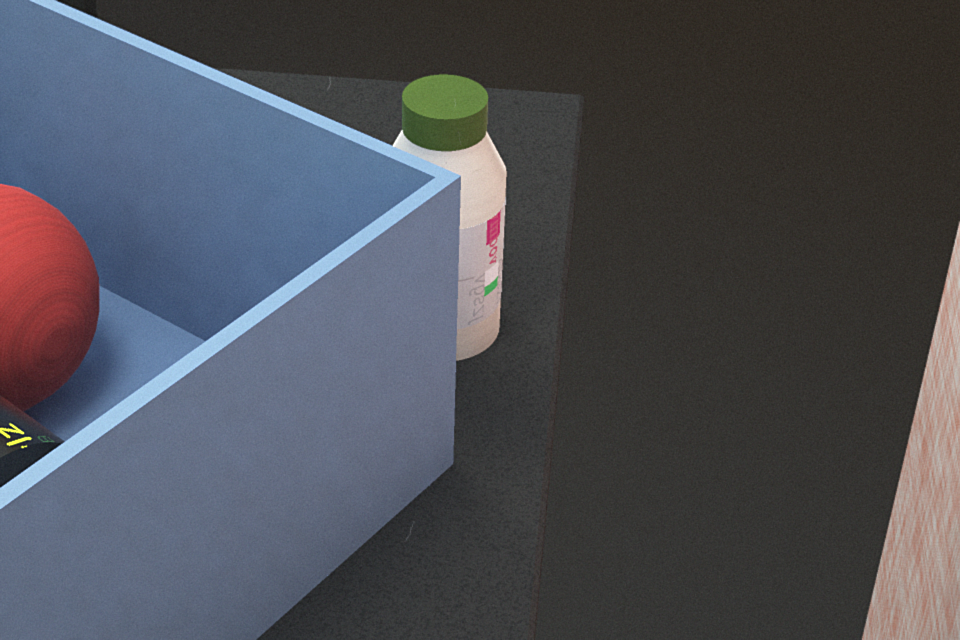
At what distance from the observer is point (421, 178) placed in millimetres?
561

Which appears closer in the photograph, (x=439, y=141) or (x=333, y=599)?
(x=333, y=599)

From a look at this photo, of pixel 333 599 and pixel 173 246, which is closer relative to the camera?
pixel 333 599

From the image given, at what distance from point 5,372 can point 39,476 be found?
0.16 metres

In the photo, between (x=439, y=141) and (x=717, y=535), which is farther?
(x=717, y=535)

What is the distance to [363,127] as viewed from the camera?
80.3 cm

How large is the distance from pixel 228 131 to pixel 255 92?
21 mm

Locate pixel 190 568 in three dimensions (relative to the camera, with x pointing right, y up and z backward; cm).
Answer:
(-8.3, -7.1, -51.8)

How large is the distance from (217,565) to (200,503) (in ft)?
0.09

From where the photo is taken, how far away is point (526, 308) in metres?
0.70

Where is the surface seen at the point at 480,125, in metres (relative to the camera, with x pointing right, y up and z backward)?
(0.000, 0.067, -0.629)

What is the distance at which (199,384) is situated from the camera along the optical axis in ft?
1.59

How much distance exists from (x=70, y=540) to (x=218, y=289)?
0.20 m

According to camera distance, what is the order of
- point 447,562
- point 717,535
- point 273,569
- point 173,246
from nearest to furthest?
point 273,569
point 447,562
point 173,246
point 717,535

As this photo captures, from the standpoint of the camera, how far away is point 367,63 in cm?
223.7

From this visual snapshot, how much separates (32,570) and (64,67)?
0.24 metres

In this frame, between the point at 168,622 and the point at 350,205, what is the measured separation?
0.15 meters

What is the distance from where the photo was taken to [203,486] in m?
0.51

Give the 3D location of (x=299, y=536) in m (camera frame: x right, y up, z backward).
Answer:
(-0.056, -0.067, -0.563)

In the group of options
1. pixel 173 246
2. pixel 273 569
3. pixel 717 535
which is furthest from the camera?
pixel 717 535

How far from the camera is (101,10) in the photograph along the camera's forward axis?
2323mm

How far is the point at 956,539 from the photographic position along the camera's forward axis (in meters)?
0.82

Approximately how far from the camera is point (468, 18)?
233.5 cm
